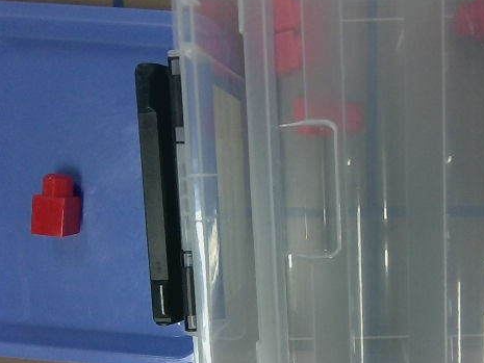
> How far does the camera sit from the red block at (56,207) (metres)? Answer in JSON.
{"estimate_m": 0.452}
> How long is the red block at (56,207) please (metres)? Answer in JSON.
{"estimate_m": 0.059}
